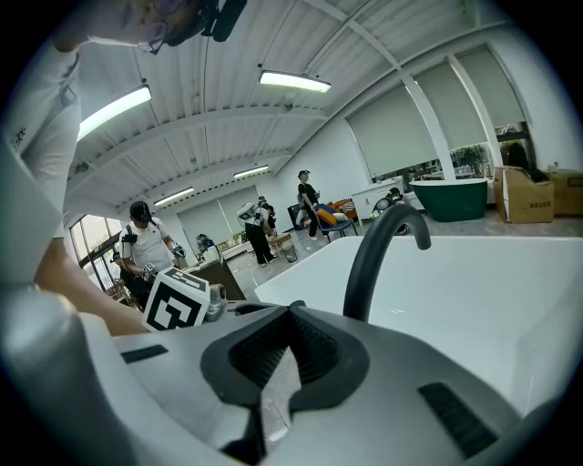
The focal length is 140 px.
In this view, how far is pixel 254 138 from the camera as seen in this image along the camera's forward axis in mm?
2719

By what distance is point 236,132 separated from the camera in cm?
222.4

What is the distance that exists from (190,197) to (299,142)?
3723 millimetres

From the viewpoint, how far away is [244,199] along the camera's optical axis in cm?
428.2

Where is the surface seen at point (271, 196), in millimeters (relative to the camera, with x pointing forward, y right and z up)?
(4530, -737, 1429)

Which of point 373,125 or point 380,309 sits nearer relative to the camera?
point 380,309

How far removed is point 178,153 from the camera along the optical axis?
75.73 inches

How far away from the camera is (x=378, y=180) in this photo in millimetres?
2443

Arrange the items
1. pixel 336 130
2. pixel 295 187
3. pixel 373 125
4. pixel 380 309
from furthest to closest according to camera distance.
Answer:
1. pixel 295 187
2. pixel 336 130
3. pixel 373 125
4. pixel 380 309

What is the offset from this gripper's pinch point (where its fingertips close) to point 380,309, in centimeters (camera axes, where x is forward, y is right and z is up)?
(56.2, 51.7, -36.6)

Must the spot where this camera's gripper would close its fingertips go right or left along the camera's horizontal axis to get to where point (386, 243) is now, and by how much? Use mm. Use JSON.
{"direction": "right", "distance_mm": 87}

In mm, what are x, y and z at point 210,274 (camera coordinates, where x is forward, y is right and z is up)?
(913, -604, -269)

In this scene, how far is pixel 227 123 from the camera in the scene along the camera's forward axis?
1.86 metres

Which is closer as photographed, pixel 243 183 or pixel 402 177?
pixel 402 177

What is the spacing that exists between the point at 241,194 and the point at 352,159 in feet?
11.13

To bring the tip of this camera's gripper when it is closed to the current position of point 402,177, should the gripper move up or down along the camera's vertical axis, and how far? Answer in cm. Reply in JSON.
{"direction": "up", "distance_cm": 125.3}

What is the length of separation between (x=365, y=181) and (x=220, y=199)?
4157 millimetres

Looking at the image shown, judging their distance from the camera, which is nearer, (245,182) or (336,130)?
(336,130)

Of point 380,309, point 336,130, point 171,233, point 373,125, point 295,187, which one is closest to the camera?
point 380,309

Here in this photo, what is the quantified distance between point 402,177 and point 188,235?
5.84 meters

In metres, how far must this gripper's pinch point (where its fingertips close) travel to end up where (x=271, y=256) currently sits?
2.89

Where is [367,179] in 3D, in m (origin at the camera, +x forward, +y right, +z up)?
(2.770, 1.706, 1.332)

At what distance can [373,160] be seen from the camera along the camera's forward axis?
8.224ft

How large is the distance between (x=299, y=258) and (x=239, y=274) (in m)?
1.47

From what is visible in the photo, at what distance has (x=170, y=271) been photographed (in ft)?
0.45

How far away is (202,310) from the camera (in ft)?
0.39

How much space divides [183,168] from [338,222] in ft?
11.50
